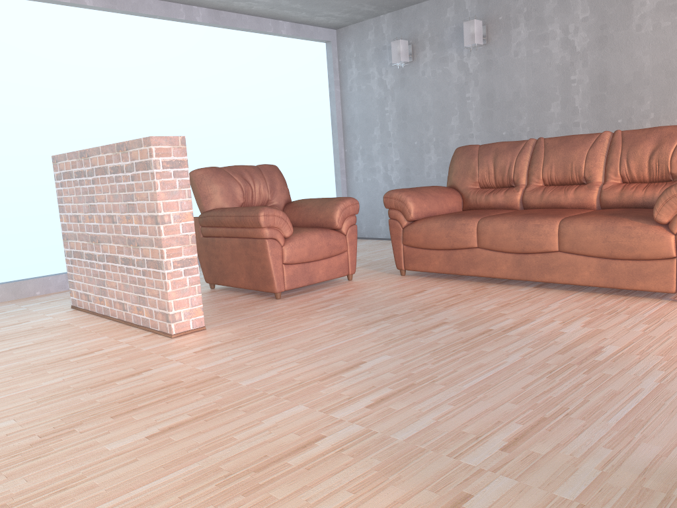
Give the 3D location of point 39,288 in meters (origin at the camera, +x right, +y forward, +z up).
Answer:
(-2.41, 4.73, -0.28)

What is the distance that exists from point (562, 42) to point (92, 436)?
15.8 ft

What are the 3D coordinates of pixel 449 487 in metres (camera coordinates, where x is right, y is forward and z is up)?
(0.28, 1.49, -0.59)

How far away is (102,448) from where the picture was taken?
185 cm

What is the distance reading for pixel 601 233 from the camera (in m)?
3.31

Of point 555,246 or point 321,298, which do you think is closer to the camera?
point 555,246

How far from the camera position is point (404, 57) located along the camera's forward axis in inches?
240

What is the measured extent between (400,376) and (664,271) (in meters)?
1.75

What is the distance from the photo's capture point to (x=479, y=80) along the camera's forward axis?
5661mm

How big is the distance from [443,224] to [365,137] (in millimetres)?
2975

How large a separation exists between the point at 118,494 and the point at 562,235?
282cm

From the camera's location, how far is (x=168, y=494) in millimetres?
1545

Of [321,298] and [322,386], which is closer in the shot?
[322,386]

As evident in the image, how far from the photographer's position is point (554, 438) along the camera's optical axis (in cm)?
170

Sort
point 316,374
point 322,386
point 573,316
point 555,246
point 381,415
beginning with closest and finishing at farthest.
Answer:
point 381,415, point 322,386, point 316,374, point 573,316, point 555,246

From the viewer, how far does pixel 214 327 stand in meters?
3.29

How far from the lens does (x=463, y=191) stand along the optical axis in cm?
471

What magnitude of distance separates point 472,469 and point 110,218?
2.65m

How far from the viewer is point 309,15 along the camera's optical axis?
20.3ft

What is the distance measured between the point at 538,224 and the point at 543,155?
0.91 meters

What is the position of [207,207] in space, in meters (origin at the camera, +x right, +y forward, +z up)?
(-0.95, 4.27, 0.34)

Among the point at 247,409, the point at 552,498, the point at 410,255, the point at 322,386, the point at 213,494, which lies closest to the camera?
the point at 552,498

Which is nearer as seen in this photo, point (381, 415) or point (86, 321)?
point (381, 415)
